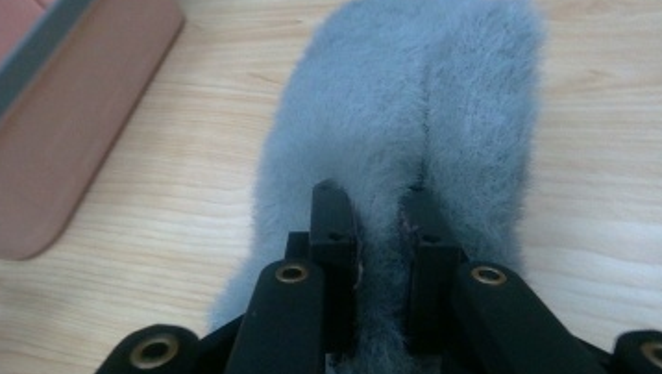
Operator: What's the depth to the spot at <442, 321>?
Robot: approximately 3.1 inches
Operator: The spot at <655, 45> — depth?
Robot: approximately 9.2 inches
Operator: What's the depth to the spot at <21, 310>?
Robot: approximately 9.1 inches
Operator: What's the depth to the spot at <422, 119>?
Robot: approximately 4.1 inches
Operator: In the actual world, the spot at <239, 15> is how far from the spot at <309, 145>?
Robot: approximately 10.6 inches
Operator: how about the spot at <156, 293>, is it farther than 7 inches from the camera
(Y/N)
Robot: Y
Operator: Taking depth into account, what's the distance between the spot at <442, 321> and the spot at <655, 45>?
Robot: approximately 9.9 inches
